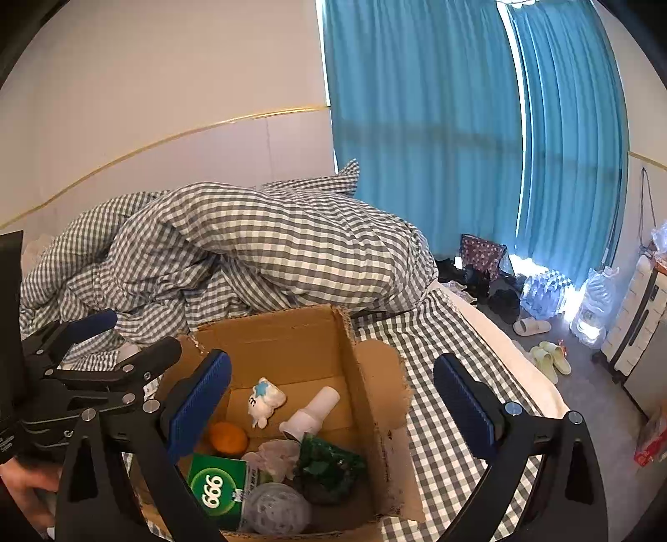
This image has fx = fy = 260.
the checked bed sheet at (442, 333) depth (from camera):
45.8 cm
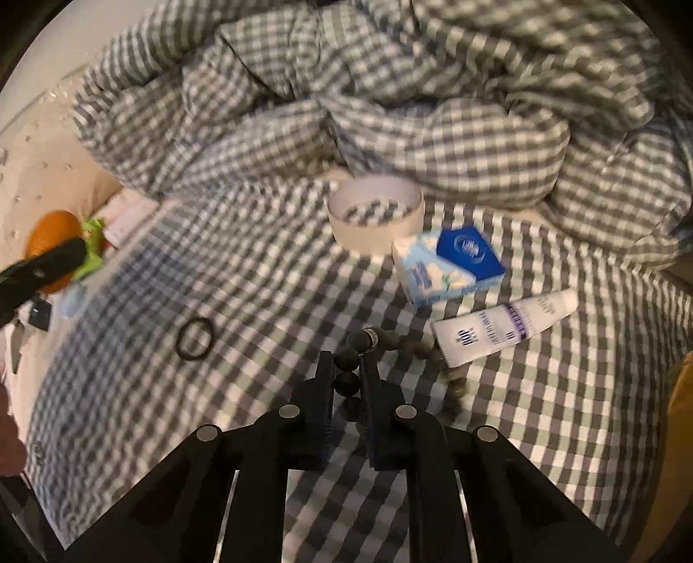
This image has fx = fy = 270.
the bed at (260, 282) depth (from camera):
21.7 cm
